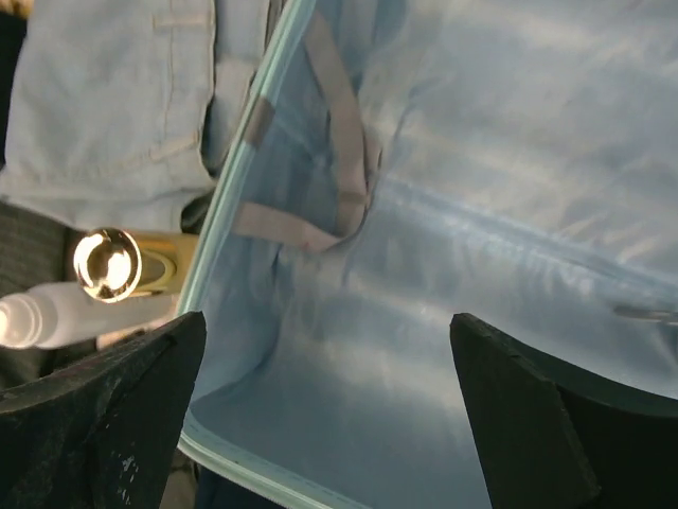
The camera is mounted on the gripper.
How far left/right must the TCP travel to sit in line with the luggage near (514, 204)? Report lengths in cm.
Right: 15.1 cm
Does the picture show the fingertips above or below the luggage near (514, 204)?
Below
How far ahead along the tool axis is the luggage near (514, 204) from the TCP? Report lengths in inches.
~6.9 in
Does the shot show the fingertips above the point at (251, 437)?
Yes
